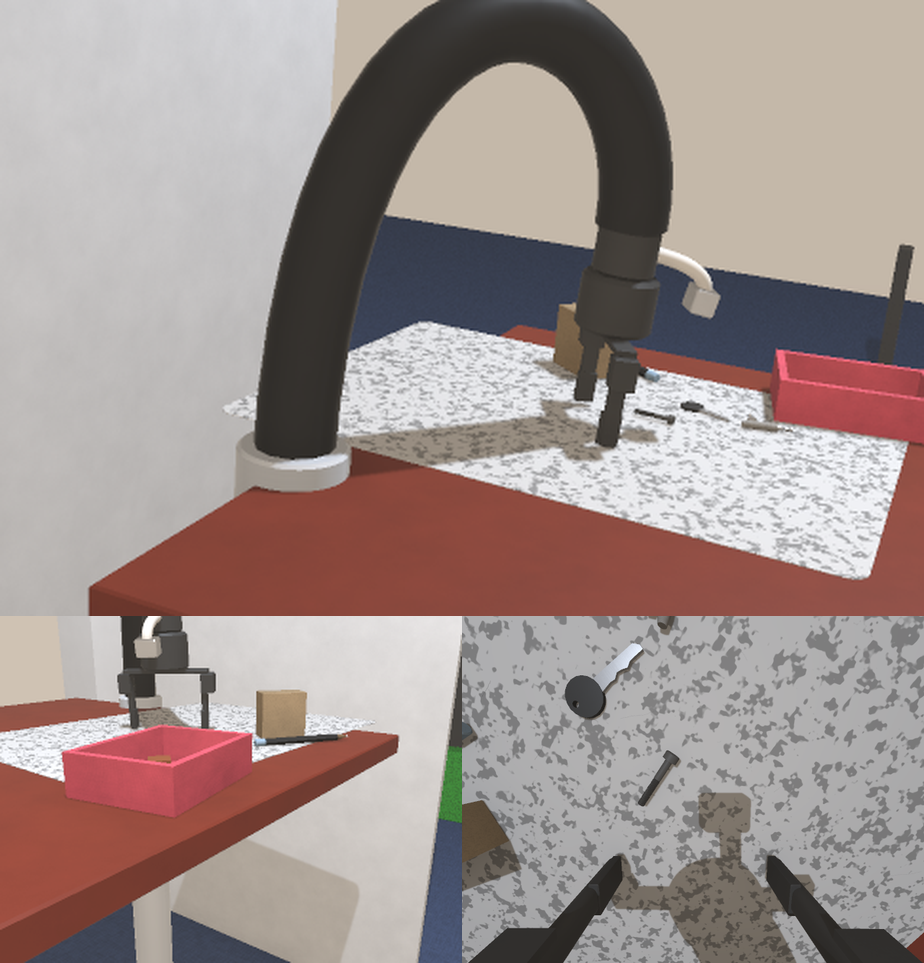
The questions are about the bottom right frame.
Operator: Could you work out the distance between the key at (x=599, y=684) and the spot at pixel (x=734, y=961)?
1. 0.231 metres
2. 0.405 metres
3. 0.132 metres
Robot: 1. 0.231 metres
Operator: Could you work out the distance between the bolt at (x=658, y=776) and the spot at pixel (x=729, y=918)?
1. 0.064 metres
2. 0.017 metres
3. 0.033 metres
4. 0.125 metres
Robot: 4. 0.125 metres
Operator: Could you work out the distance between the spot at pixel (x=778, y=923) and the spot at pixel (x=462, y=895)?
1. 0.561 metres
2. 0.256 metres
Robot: 2. 0.256 metres
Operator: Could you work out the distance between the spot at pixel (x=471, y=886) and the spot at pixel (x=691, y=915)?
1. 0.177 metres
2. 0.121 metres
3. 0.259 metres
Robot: 1. 0.177 metres
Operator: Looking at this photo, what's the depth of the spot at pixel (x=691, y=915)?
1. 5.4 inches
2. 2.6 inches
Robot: 1. 5.4 inches
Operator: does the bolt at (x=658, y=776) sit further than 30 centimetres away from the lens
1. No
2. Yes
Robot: 1. No
